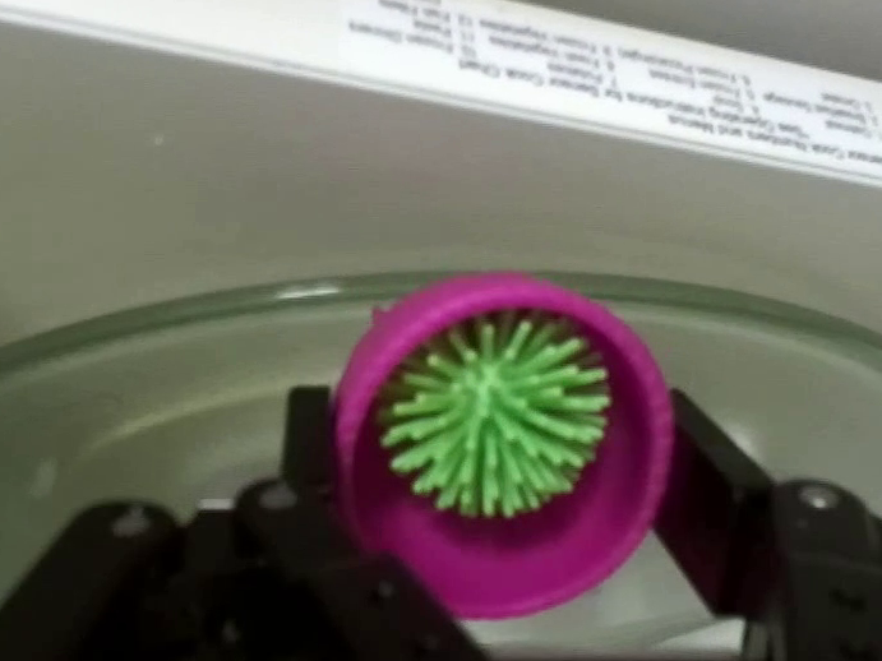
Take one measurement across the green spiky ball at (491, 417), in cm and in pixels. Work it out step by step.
Real span: about 3.9 cm
Endpoints: (385, 448), (605, 385)
Span in the image = sqrt((605 - 385)^2 + (448 - 385)^2) = 229 px
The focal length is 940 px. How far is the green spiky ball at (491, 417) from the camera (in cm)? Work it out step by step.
Distance from the camera = focal length * real span / span in the image = 940 * 3.9 / 229 = 16.0 cm
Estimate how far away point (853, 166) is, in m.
0.197
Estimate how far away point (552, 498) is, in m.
0.171
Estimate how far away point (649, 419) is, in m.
0.154
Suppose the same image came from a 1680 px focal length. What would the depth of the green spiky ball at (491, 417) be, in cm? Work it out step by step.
Distance from the camera = focal length * real span / span in the image = 1680 * 3.9 / 229 = 28.6 cm
